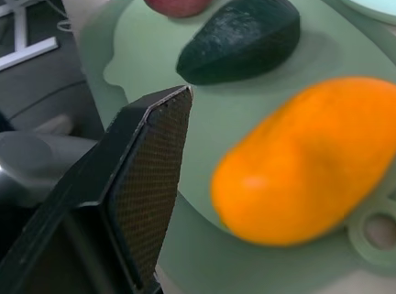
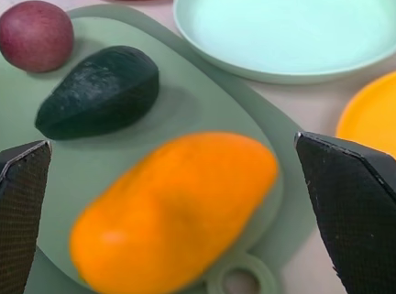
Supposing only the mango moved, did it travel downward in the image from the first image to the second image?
Yes.
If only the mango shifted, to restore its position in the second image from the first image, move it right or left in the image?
Left.
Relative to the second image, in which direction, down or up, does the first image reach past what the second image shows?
Down.
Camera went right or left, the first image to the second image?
Right.
